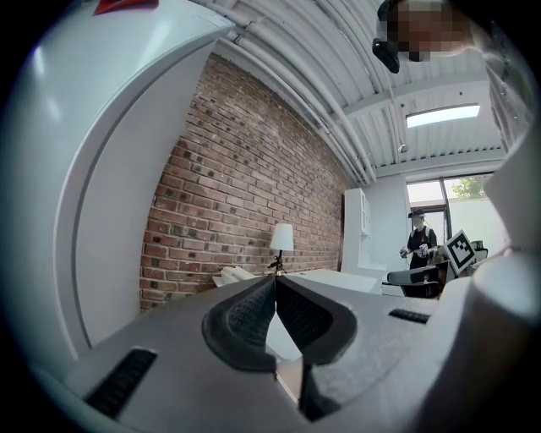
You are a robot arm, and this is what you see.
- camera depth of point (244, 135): 82 cm
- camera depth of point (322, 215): 145 cm
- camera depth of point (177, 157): 55 cm
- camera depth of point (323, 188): 150 cm
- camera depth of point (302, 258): 116 cm
